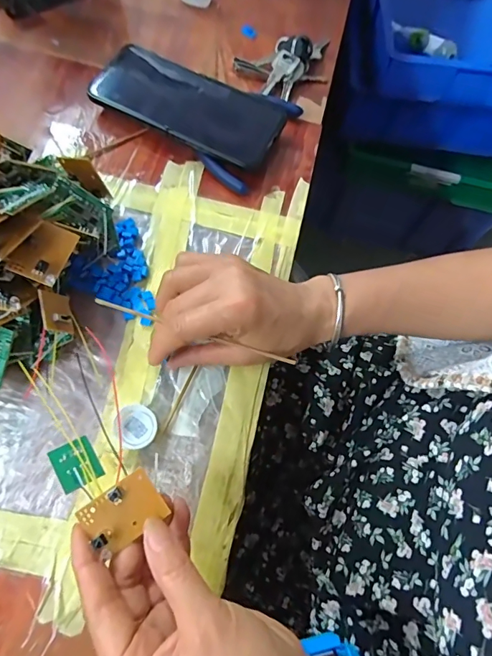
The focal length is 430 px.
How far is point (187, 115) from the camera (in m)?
0.390
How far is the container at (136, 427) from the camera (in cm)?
30.6
